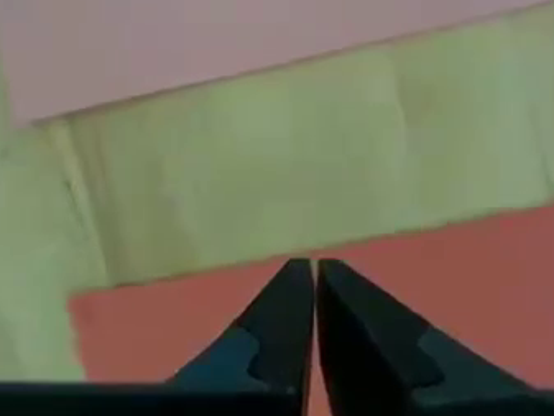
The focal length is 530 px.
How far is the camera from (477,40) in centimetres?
18.9

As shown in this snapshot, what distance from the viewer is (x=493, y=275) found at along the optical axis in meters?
0.202

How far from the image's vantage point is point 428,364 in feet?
0.211

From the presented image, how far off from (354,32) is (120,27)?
88 mm

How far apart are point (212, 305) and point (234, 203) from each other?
1.66 inches

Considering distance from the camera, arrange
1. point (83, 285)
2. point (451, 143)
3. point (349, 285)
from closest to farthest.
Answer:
point (349, 285), point (451, 143), point (83, 285)

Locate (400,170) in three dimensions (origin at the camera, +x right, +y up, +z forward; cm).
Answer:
(4.6, 1.4, 19.9)

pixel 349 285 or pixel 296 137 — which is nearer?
pixel 349 285

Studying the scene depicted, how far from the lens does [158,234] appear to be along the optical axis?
21.1cm

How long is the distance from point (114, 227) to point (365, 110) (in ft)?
0.356

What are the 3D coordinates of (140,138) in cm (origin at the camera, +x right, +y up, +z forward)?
(-5.3, 2.7, 20.6)

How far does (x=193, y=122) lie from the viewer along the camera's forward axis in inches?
7.99

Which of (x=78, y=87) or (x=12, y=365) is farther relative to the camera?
(x=12, y=365)

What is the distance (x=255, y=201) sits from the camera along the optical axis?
8.10 inches

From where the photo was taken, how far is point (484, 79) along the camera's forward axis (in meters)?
0.191

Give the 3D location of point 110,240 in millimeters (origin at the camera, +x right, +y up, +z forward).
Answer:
(-67, -13, 213)

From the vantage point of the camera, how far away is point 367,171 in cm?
20.0

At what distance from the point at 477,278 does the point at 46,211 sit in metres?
0.171

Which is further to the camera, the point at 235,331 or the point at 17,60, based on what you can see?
the point at 17,60

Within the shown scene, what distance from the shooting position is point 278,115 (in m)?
0.200

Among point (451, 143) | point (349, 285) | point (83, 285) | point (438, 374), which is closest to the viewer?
point (438, 374)

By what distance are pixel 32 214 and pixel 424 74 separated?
0.535 feet

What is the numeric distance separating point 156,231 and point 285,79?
7.7cm
